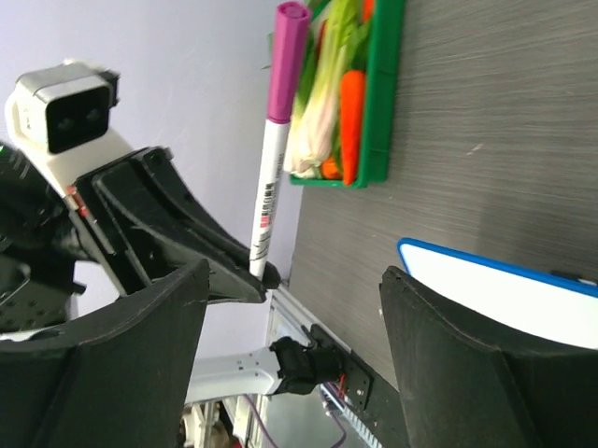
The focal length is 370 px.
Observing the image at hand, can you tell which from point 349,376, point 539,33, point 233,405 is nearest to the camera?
point 539,33

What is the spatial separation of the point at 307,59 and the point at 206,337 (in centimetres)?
68.4

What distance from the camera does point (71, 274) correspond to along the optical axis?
0.304 meters

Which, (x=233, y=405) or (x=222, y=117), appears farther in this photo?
(x=233, y=405)

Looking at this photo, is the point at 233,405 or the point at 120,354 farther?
the point at 233,405

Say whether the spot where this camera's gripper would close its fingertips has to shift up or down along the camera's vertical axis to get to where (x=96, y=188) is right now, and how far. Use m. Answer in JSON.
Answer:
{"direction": "up", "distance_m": 0.039}

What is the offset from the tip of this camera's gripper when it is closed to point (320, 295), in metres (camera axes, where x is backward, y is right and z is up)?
(-0.608, 0.045, -0.131)

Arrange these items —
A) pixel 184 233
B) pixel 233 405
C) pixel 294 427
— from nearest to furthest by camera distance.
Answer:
1. pixel 184 233
2. pixel 294 427
3. pixel 233 405

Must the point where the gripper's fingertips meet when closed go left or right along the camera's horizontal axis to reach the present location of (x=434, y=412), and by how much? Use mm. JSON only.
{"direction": "right", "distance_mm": 35}

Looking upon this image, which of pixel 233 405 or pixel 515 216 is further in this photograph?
pixel 233 405

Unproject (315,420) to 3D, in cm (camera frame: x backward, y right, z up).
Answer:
(-76.7, 3.2, -41.6)

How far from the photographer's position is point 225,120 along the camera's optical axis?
0.788m

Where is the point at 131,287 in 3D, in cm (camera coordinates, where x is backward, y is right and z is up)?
(-24.5, -11.4, -4.3)

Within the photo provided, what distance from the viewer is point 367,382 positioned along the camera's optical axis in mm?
610

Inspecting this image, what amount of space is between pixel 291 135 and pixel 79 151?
0.436 m

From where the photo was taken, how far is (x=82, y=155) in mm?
227

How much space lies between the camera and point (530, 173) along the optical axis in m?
0.395

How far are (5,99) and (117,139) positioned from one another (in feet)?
1.788

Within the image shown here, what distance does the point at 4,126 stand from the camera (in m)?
0.610

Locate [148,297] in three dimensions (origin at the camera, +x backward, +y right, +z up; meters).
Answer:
(-0.099, -0.041, -0.020)

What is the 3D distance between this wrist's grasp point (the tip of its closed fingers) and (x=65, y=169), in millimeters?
162

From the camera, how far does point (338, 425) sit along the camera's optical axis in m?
0.686

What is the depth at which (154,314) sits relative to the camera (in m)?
0.090

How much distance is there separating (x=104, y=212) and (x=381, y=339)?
1.618 feet

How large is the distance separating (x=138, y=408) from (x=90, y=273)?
2.490 ft

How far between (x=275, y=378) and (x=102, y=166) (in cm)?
46.2

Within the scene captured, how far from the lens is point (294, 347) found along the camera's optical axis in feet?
2.101
